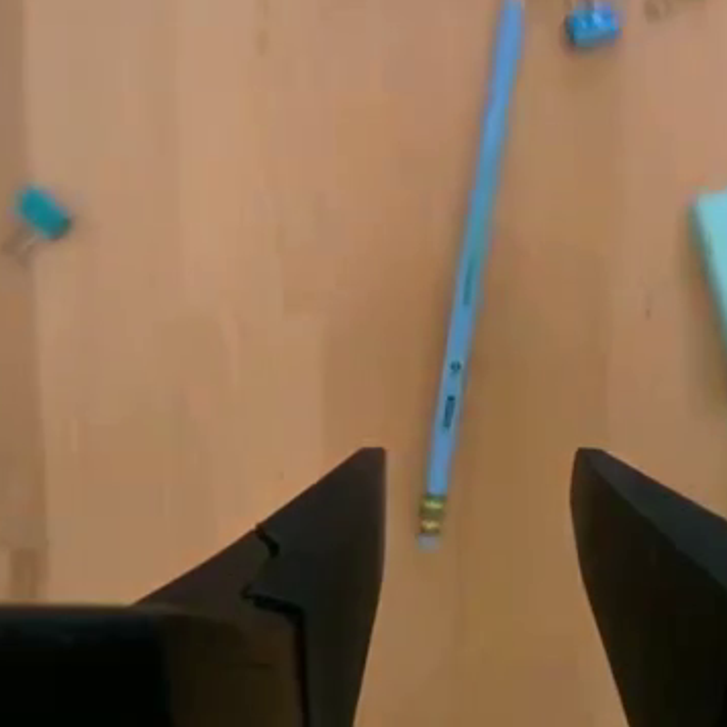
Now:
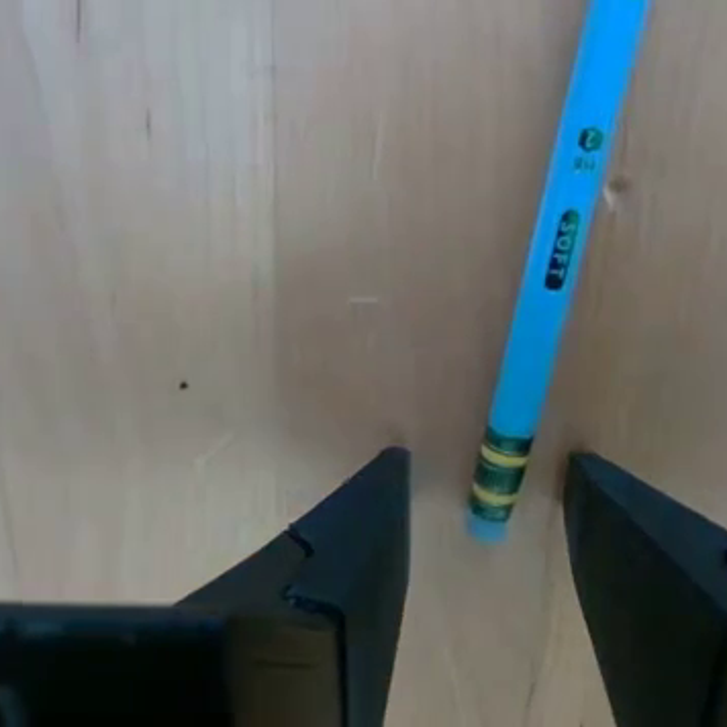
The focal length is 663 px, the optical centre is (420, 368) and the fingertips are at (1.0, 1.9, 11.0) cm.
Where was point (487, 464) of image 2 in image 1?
[424, 507]
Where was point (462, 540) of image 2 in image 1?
[412, 552]
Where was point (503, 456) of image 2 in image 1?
[432, 503]
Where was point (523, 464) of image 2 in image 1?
[442, 508]
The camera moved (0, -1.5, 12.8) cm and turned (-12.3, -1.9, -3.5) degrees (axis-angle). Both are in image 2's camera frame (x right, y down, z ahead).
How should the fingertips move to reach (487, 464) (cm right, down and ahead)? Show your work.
Same point in image 1: (424, 507)
Lens distortion: small
Without the rotation = (424, 507) rotated by (12.3, 1.9, 3.5) degrees = (442, 363)
Shift in y = 363 - 464 = -101 px
Pixels from centre = 363 - 368 = -5 px
Depth = (focal length * move down - pixels from centre * move ahead) / shift = (663 * (-1.5) - (-5) * 12.8) / (-101) = (-994.5 - (-64)) / (-101) = -930.5 / (-101) = 9.2 cm
Right of the camera = (x - centre x) * depth / focal length = (487 - 420) * 9.2 / 663 = 0.9 cm
Down from the camera = (y - centre y) * depth / focal length = (464 - 368) * 9.2 / 663 = 1.3 cm
Offset = (right, down, depth) - fingertips = (0.9, 1.3, 9.2) - (1.0, 1.9, 11.0) = (-0.1, -0.6, -1.8) cm
Between the fingers? maybe
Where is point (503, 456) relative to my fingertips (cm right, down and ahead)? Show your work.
Same point in image 1: (432, 503)
Lens distortion: small
Without the rotation = (432, 503) rotated by (12.3, 1.9, 3.5) degrees = (450, 360)
Shift in y = 360 - 456 = -96 px
Pixels from centre = 360 - 368 = -8 px
Depth = (focal length * move down - pixels from centre * move ahead) / shift = (663 * (-1.5) - (-8) * 12.8) / (-96) = (-994.5 - (-102.4)) / (-96) = -892.1 / (-96) = 9.3 cm
Right of the camera = (x - centre x) * depth / focal length = (503 - 420) * 9.3 / 663 = 1.2 cm
Down from the camera = (y - centre y) * depth / focal length = (456 - 368) * 9.3 / 663 = 1.2 cm
Offset = (right, down, depth) - fingertips = (1.2, 1.2, 9.3) - (1.0, 1.9, 11.0) = (0.2, -0.7, -1.7) cm
Between the fingers? maybe
